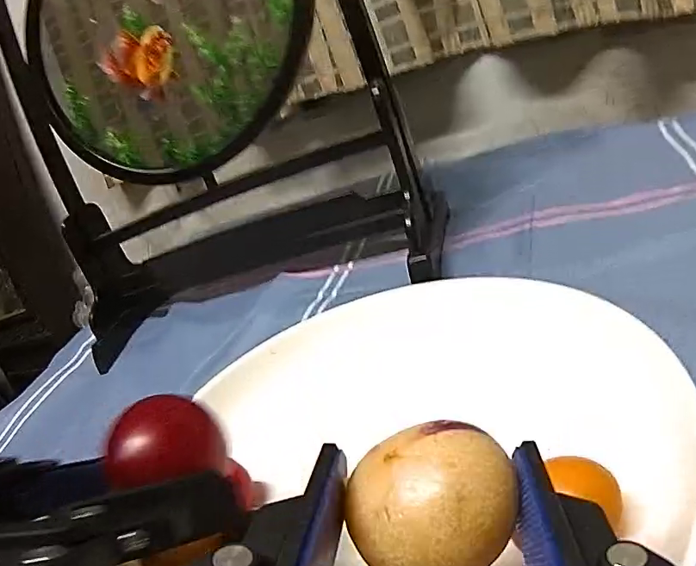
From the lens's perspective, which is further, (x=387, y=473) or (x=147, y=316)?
(x=147, y=316)

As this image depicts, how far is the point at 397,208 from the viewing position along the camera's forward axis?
1.364 feet

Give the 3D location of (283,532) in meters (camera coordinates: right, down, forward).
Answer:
(-0.013, 0.044, 0.087)

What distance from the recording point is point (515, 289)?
263mm

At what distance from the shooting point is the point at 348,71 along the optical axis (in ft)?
2.82

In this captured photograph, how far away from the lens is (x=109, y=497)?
0.12 meters

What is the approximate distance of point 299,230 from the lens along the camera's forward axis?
0.45 meters

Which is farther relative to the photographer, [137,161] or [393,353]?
[137,161]

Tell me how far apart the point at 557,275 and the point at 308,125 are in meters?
0.85

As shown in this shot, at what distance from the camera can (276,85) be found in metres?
0.40

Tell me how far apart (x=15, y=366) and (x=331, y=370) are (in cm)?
183.5

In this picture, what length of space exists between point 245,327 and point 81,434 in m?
0.17

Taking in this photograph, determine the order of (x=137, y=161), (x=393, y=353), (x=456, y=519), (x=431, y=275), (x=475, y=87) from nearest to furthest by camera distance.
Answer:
(x=456, y=519) → (x=393, y=353) → (x=431, y=275) → (x=137, y=161) → (x=475, y=87)

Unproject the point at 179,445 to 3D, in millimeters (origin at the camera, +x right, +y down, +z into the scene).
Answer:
(-51, 46, 146)

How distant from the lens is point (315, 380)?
0.963 ft

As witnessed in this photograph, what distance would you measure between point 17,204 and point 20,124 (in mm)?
268

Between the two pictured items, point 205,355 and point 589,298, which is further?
point 205,355

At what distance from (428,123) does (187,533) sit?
1.00m

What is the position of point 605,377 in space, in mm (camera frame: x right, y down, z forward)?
(108, 39, 201)

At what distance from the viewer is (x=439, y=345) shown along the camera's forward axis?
27.4 centimetres

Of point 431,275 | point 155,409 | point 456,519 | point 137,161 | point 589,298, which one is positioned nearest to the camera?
point 456,519

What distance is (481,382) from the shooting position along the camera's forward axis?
245 mm

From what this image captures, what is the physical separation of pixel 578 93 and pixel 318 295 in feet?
2.43
